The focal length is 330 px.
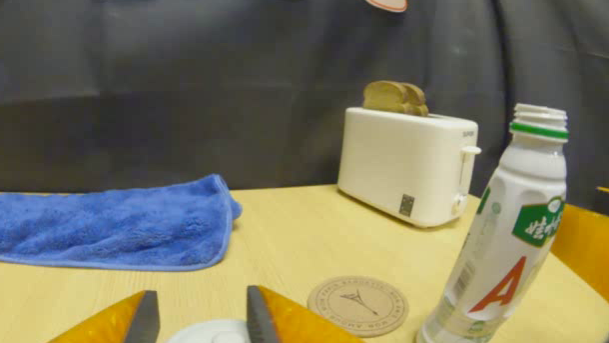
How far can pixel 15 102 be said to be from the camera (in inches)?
15.38

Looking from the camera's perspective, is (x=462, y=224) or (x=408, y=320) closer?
(x=408, y=320)

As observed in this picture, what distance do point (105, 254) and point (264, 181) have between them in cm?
32.2

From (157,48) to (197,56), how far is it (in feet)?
0.239

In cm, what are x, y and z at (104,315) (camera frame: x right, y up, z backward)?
(-7.2, -6.7, -9.7)

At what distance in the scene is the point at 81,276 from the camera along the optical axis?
28.8 cm

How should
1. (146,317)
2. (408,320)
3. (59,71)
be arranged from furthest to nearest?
1. (59,71)
2. (408,320)
3. (146,317)

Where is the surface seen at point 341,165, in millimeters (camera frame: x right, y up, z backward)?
(72, 12, -614)

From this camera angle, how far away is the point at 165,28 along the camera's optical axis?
0.474 metres

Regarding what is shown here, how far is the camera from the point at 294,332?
0.345 feet

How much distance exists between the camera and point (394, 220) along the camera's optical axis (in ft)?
1.717

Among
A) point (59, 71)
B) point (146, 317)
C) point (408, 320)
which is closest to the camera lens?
point (146, 317)

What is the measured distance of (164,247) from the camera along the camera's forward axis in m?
0.353

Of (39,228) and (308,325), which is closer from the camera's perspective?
(308,325)

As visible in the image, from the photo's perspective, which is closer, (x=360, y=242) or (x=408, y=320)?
(x=408, y=320)

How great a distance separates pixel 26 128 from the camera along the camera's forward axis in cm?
41.0

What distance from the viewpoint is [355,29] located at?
0.579 meters

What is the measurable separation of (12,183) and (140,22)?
0.427 metres

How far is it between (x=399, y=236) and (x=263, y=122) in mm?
317

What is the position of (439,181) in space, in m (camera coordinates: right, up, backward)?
(0.209, -0.019, -0.460)

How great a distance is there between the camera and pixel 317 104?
0.588 metres

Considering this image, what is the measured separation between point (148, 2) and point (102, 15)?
0.292 feet

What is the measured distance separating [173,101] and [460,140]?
0.474m
